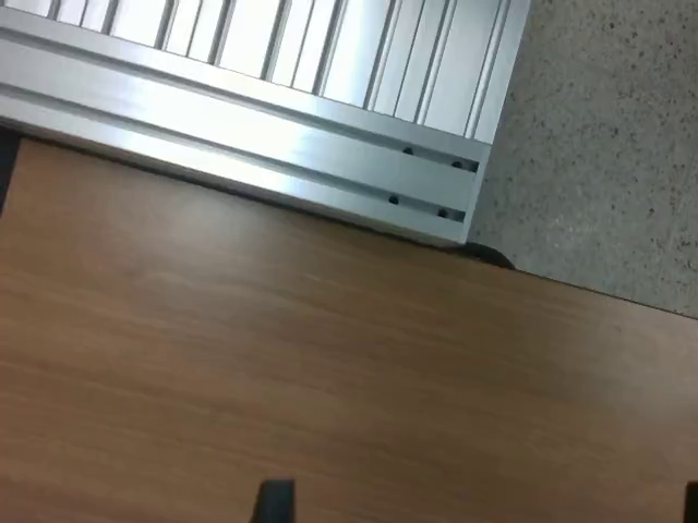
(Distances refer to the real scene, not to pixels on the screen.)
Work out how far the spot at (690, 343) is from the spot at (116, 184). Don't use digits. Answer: thirty-nine centimetres
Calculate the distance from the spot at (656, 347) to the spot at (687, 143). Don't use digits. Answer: ninety-two centimetres
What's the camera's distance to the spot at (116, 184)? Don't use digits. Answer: forty-three centimetres
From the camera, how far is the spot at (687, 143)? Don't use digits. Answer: one hundred twenty-two centimetres
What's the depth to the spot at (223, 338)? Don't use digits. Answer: forty-three centimetres
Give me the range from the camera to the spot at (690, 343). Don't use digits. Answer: forty-five centimetres
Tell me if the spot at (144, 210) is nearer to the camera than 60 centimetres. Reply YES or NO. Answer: YES
